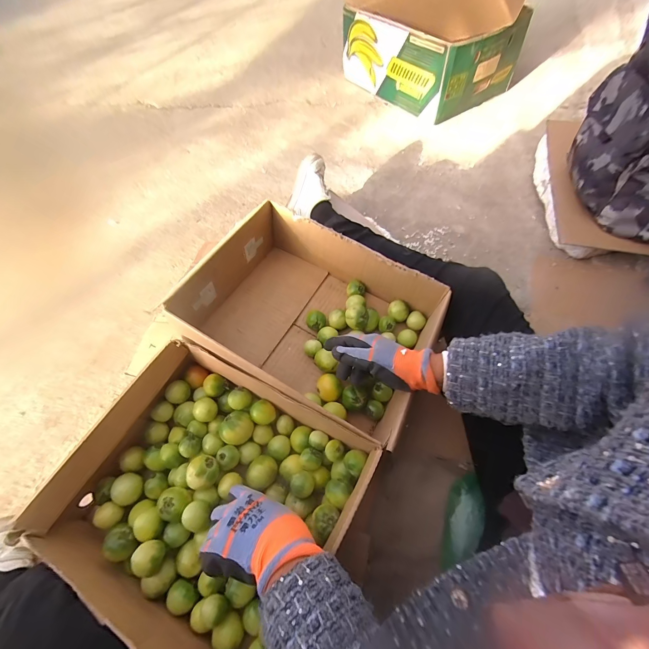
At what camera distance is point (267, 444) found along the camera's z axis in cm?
46.9

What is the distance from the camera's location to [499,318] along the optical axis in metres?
0.497

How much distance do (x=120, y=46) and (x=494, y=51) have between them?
1.797m

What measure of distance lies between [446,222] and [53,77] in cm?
197.5

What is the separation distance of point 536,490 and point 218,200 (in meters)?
1.007

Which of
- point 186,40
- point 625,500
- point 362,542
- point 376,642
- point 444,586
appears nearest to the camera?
point 625,500

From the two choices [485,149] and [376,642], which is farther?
[485,149]

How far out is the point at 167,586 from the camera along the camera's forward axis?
0.380 meters

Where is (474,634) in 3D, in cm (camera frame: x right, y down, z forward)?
(13.9, 28.6, 29.4)

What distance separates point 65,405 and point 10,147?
1.176m

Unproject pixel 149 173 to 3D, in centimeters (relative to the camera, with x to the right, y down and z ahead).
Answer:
(-57.0, -49.3, 103.9)

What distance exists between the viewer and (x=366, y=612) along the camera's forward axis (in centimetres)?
26.9

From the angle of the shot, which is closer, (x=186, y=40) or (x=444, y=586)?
(x=444, y=586)

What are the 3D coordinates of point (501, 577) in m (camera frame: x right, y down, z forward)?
(0.166, 0.238, 0.299)

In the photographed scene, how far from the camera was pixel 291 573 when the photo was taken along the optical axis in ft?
0.886

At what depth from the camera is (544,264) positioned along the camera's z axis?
0.738 meters

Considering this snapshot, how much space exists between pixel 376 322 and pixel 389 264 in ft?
0.327

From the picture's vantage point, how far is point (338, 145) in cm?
107.5

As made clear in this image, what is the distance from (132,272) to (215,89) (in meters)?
0.987

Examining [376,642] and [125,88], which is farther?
[125,88]

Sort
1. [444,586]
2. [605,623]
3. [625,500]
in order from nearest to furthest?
[605,623] < [625,500] < [444,586]

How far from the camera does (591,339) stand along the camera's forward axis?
32.8 centimetres

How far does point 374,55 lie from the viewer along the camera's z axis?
43.40 inches
